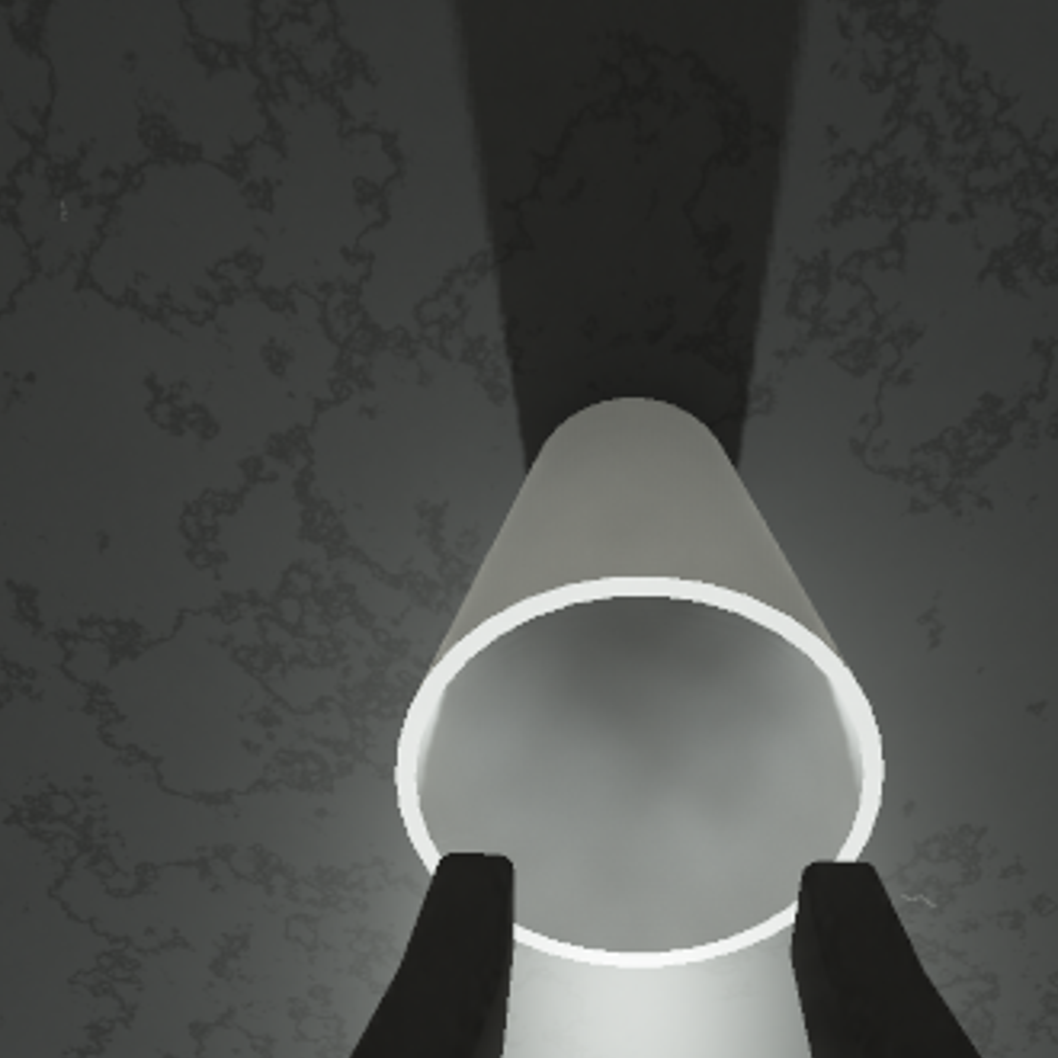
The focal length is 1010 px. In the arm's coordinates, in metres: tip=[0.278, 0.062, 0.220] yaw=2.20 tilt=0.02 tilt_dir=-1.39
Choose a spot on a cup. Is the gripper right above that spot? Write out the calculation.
Cup: pixel (639, 706)
Where the gripper would land: (638, 489)
Error right in the picture ≈ 0.001 m
Error up in the picture ≈ -0.031 m
Picture right, in the arm's axes = (cos(yaw), sin(yaw)) = (cos(2.20), sin(2.20)) = (-0.589, 0.808)
Picture up, in the arm's axes = (-sin(yaw), cos(yaw)) = (-0.808, -0.589)
Move = error right × picture right + error up × picture up = 0.001 × (-0.589, 0.808) + (-0.031) × (-0.808, -0.589) = (0.024, 0.019) m
New position = tip + move = (0.278, 0.062) + (0.024, 0.019) = (0.302, 0.081) m
Distance to move = √(0.024² + 0.019²) = 0.031 m
Lined up (within 0.02 m)? 0.031 ≥ 0.02, so no
